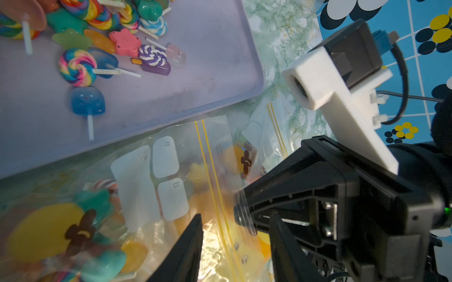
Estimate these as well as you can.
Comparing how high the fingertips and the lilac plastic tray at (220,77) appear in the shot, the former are lower.
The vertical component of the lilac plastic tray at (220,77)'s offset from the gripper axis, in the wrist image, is 52 mm up.
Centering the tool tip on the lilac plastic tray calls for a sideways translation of 18 mm left.
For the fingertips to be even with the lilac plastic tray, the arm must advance 166 mm.
